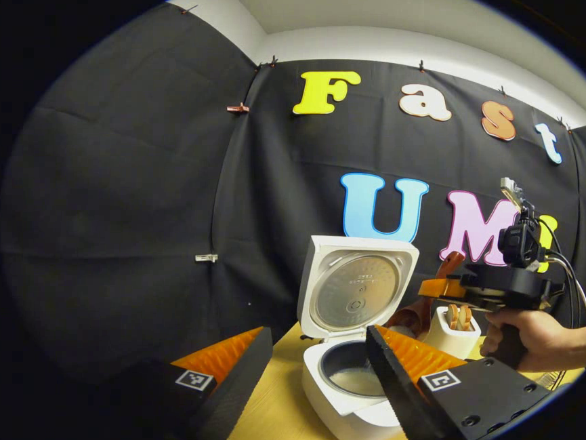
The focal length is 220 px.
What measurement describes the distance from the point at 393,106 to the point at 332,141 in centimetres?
33.0

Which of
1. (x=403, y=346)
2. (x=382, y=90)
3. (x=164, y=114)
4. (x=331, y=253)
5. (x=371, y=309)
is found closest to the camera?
(x=403, y=346)

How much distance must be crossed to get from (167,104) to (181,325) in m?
0.92

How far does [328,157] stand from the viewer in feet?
2.62

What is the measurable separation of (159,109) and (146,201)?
0.35m

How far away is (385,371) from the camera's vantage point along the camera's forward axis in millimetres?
81

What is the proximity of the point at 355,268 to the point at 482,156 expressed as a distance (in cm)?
79.2

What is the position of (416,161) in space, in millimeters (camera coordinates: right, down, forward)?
(458, -261, 697)

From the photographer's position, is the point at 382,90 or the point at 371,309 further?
the point at 382,90

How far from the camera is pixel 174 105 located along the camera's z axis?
0.59m

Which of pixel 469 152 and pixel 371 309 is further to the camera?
pixel 469 152

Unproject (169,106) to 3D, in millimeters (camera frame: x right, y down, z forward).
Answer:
(-444, -452, 571)

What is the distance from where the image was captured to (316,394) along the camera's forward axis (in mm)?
258

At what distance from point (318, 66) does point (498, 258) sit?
129.2 cm

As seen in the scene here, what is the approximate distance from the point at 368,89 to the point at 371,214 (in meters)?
0.65

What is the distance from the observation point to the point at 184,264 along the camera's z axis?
2.359 feet

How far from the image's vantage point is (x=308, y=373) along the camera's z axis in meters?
0.30

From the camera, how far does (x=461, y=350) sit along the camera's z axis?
1.069 feet

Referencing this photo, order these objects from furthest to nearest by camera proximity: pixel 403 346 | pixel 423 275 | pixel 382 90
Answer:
pixel 382 90
pixel 423 275
pixel 403 346

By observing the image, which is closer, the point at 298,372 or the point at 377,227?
the point at 298,372

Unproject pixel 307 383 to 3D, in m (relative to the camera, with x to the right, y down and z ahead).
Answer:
(0.018, 0.355, 0.305)

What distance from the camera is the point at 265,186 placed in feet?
2.80

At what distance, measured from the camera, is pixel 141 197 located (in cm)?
55.8
